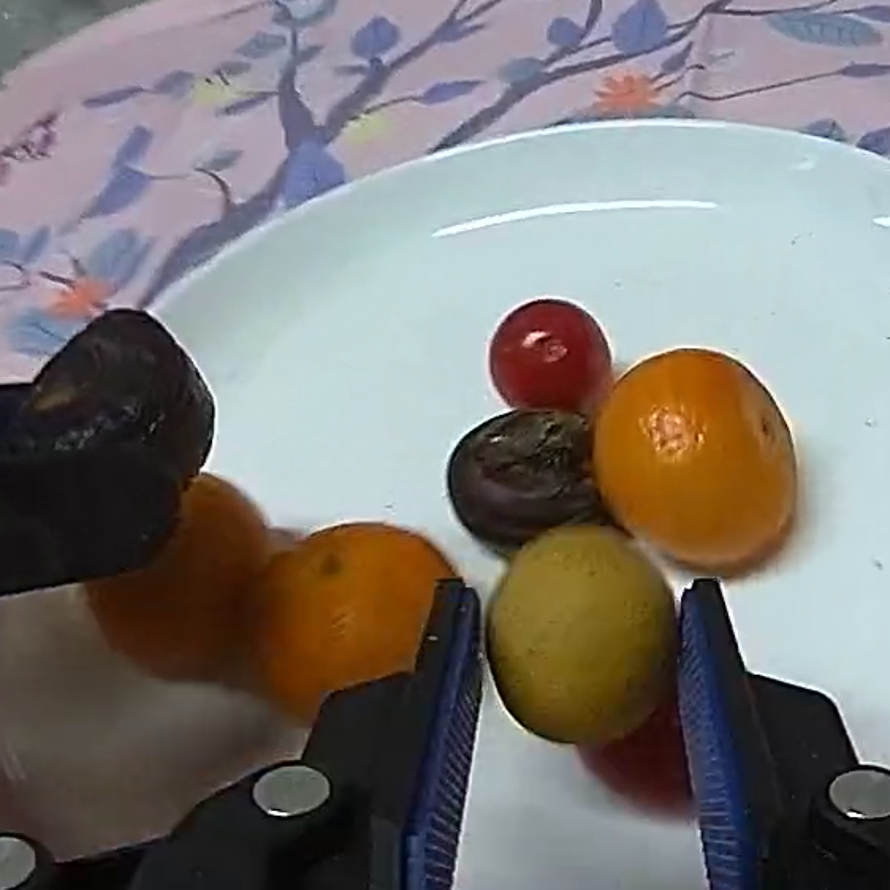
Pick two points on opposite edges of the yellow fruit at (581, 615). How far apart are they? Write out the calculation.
Actual size: about 2.9 cm
Opposite edges: (581, 526), (581, 748)
Apparent size = 748 - 526 = 222 px
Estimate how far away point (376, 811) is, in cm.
7.8
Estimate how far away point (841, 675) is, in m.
0.17
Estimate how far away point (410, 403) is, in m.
0.26
